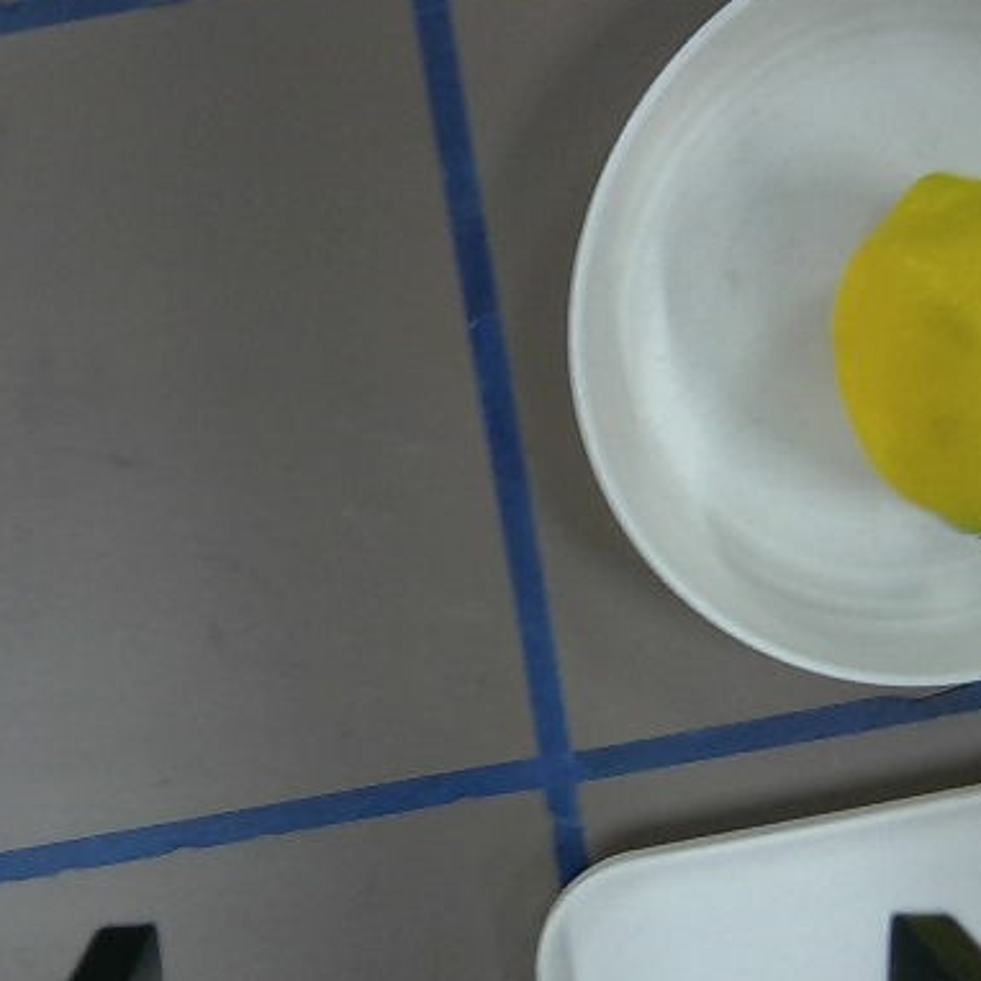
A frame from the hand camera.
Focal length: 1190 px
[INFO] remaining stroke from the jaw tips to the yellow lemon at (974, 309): 12.5 cm.
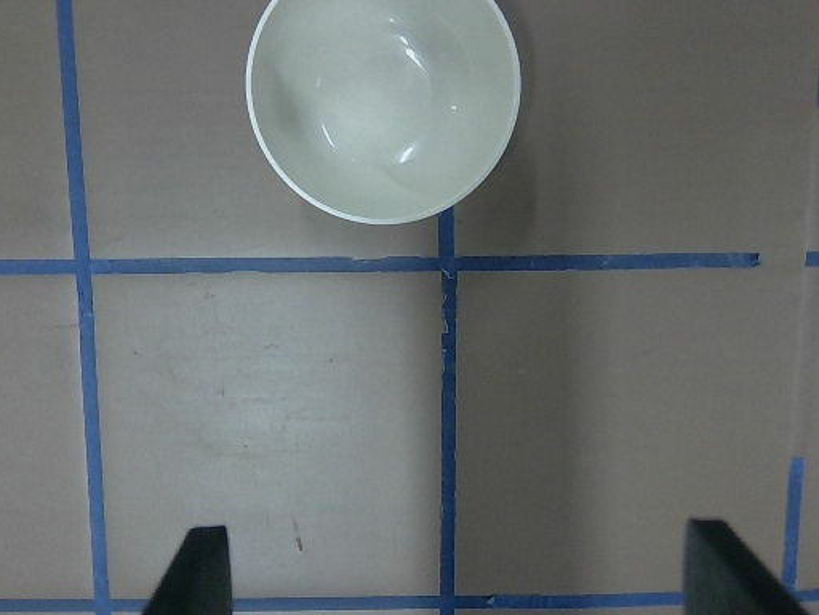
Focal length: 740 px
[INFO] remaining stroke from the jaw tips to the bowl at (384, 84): 33.3 cm.
